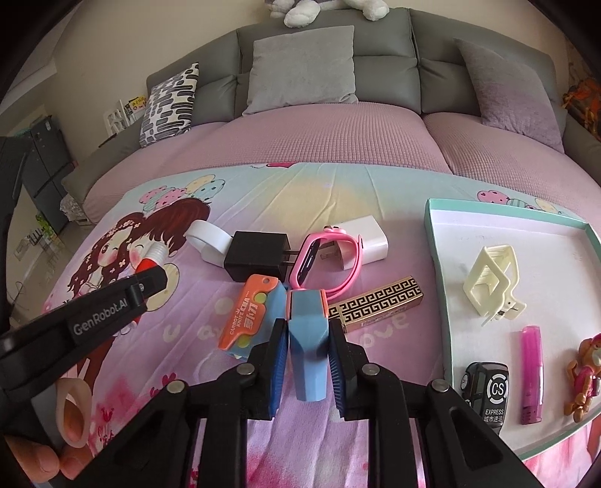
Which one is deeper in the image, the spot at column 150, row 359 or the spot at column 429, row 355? spot at column 150, row 359
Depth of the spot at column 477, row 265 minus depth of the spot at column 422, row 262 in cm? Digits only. -6
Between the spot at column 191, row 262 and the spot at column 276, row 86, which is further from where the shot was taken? spot at column 276, row 86
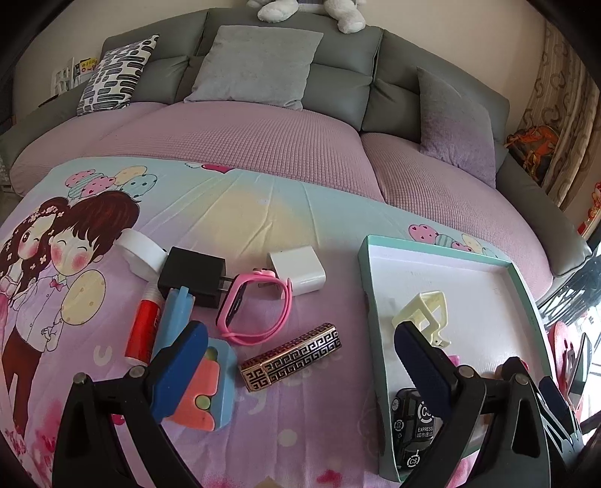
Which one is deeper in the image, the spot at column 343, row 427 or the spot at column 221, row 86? spot at column 221, row 86
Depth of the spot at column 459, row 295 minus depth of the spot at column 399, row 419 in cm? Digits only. 10
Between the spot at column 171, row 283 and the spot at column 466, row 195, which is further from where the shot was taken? spot at column 466, row 195
